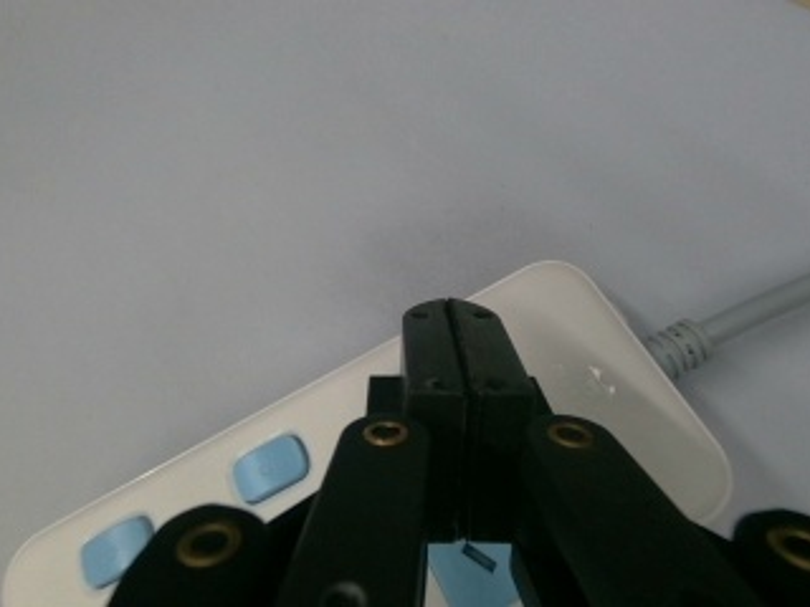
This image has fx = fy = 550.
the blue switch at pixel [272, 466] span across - 1.2 cm
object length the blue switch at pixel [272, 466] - 1.8 cm
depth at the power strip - 12.6 cm
